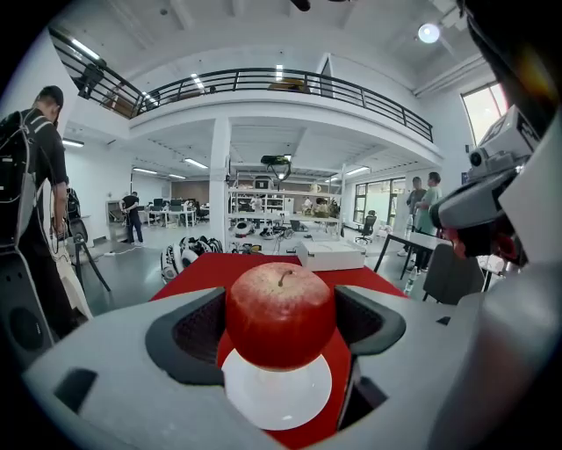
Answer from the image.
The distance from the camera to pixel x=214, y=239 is 1.96 m.
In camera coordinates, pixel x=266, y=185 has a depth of 2.24 m.
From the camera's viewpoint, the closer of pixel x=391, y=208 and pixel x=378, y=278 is pixel x=378, y=278.
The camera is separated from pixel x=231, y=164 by 1.99 m.
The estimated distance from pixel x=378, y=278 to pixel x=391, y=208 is 6.02 m.
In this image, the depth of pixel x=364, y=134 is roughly 1.95 m.
